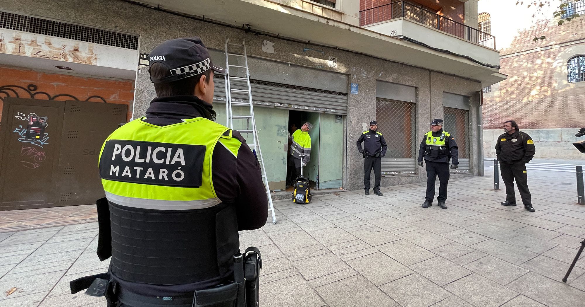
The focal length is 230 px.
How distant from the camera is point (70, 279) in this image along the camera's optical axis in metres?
2.46

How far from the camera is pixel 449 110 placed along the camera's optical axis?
941 centimetres

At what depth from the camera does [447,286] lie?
2.35 meters

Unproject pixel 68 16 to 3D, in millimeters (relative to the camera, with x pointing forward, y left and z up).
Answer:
(4438, 4247, 2590)

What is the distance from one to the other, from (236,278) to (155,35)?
5.70m

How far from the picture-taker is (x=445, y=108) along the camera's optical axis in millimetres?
9281

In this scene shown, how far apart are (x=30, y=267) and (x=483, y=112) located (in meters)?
27.0

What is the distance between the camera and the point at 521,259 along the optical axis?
9.44 feet

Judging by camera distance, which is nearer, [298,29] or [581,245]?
[581,245]

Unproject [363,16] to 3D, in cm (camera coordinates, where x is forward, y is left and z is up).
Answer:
(754, -227, 439)

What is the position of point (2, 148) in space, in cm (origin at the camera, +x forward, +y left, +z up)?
(467, 577, 11)

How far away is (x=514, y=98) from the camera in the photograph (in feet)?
60.4

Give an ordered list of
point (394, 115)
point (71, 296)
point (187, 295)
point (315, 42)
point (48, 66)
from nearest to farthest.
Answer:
1. point (187, 295)
2. point (71, 296)
3. point (48, 66)
4. point (315, 42)
5. point (394, 115)

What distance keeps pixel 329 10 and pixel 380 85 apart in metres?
2.79

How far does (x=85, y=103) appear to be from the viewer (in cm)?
520

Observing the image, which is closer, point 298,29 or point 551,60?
point 298,29

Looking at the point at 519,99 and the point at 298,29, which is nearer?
the point at 298,29

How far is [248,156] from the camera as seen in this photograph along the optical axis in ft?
3.53

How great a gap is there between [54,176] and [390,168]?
8686 mm

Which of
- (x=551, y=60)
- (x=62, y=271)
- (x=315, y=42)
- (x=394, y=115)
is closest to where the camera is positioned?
(x=62, y=271)

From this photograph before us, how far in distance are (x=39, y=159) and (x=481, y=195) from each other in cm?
1050

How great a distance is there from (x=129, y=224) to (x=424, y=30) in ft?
28.3

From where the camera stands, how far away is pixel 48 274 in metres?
2.55
